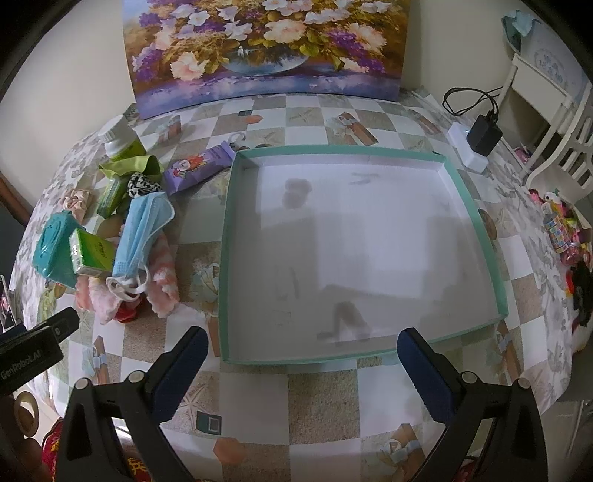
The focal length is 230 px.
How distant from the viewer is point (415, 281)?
211 millimetres

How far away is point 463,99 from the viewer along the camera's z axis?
380 millimetres

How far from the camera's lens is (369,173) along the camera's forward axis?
0.27 meters

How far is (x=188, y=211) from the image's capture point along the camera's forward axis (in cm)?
25.0

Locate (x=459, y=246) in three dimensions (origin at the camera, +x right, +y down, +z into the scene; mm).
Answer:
(193, -18, 228)

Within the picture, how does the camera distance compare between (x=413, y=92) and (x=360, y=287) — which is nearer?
(x=360, y=287)

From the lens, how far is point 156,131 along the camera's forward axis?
335mm

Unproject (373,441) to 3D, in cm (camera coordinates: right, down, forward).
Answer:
(6.5, 15.9, 14.8)

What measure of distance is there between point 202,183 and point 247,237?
0.11 m

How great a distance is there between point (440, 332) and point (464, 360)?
4.8 cm

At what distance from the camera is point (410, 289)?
20.8 cm

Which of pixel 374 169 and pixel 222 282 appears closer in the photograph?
pixel 222 282

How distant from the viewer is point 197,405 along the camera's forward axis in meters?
0.16

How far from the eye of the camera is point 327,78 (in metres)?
0.34

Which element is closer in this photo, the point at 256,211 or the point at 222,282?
the point at 222,282

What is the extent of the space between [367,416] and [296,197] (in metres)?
0.24

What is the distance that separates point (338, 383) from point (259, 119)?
0.39 metres
